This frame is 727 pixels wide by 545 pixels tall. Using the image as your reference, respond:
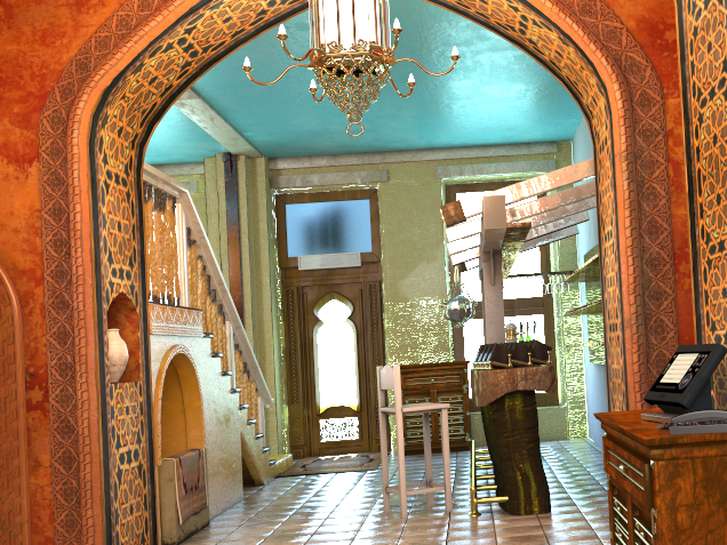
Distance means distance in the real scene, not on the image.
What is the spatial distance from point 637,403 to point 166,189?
469 centimetres

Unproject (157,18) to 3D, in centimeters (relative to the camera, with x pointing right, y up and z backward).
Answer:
(-137, 168, -693)

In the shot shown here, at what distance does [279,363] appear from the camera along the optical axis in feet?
48.1

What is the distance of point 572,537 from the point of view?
268 inches

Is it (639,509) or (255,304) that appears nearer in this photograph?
(639,509)

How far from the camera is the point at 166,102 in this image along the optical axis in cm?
803

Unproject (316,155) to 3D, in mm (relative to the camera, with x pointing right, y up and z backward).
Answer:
(-675, 1700, -14715)

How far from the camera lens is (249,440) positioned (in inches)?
439

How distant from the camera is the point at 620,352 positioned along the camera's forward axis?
6.79 m

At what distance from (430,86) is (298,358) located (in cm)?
513

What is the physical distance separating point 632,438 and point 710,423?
35 centimetres

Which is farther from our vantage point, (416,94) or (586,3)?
(416,94)

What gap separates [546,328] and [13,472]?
8.97 metres

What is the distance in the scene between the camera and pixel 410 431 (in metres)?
13.8

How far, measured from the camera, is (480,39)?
9584mm

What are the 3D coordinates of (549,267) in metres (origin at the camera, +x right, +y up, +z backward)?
(2.79, 0.07, -14.40)

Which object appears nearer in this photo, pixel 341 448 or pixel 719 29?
pixel 719 29

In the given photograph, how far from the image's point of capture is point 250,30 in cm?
794

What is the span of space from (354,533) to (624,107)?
3.94 metres

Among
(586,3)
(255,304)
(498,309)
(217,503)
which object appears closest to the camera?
(586,3)

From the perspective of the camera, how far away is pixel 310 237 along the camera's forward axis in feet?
48.8

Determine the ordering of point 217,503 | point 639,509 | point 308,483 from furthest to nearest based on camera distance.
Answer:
1. point 308,483
2. point 217,503
3. point 639,509

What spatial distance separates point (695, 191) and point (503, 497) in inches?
176
